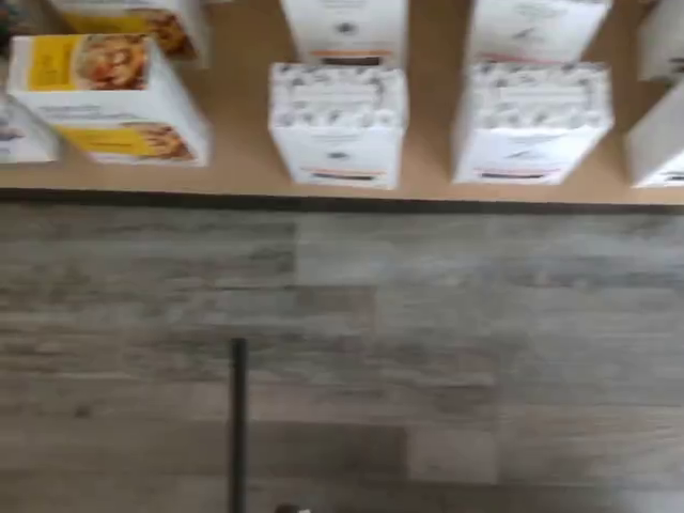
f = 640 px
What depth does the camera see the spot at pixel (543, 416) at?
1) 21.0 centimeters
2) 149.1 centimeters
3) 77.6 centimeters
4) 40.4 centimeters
3)
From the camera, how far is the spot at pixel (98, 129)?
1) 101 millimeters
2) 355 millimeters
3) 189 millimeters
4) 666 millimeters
4)
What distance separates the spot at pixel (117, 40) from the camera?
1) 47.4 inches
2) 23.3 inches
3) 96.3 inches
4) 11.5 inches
2)
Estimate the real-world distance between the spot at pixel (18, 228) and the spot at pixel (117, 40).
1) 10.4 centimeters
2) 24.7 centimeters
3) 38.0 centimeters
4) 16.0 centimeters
3)
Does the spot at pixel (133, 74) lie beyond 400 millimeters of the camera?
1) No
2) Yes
2)
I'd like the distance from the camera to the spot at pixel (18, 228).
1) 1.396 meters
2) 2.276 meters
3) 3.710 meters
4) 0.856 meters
4)
